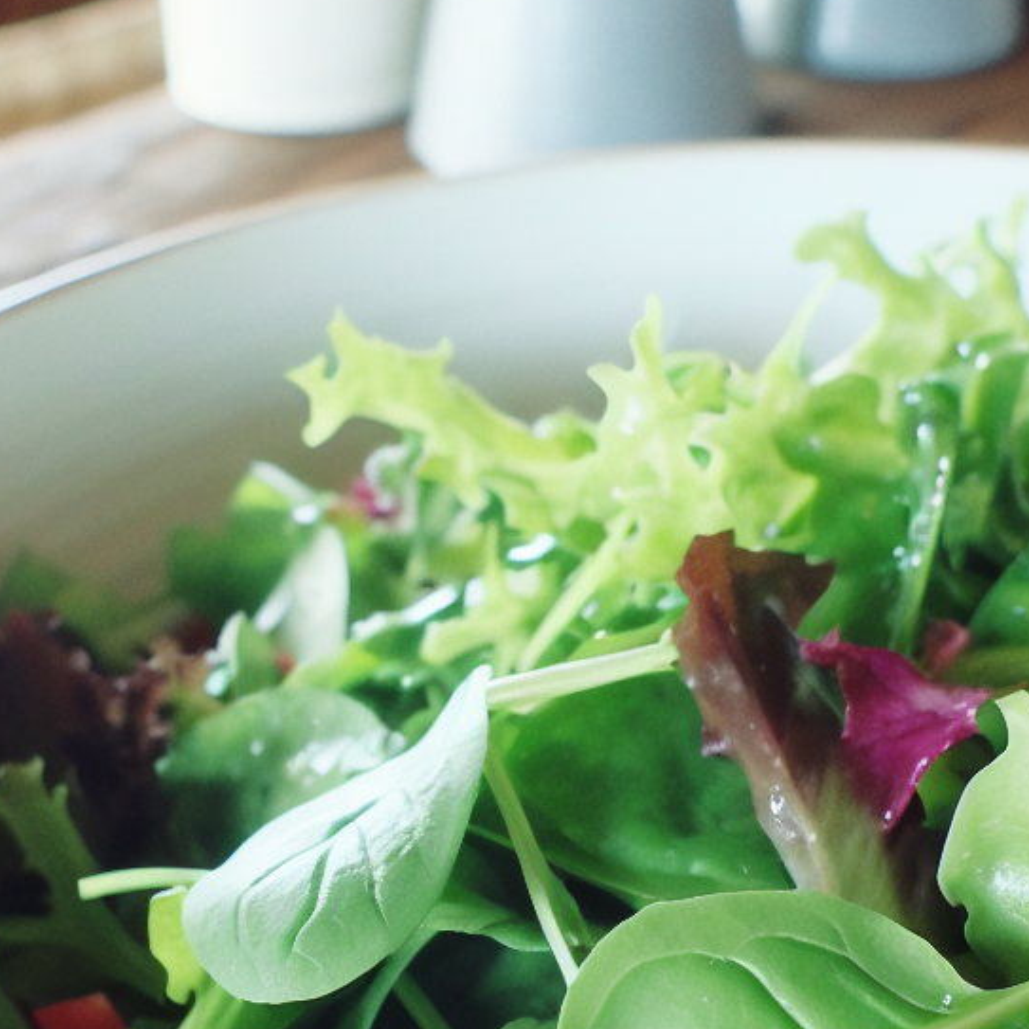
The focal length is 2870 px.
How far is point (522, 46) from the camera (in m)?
0.67
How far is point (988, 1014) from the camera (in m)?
0.32
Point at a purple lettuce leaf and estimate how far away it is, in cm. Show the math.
Position in the image: (794, 732)
Opposite edges: (692, 542), (929, 938)
Apparent size = sqrt((929 - 692)**2 + (938 - 542)**2) = 462 px
Physical size ~ 5.6 cm
Depth = focal length * physical size / apparent size = 2870 * 5.6 / 462 = 34.8 cm
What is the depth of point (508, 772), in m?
0.37
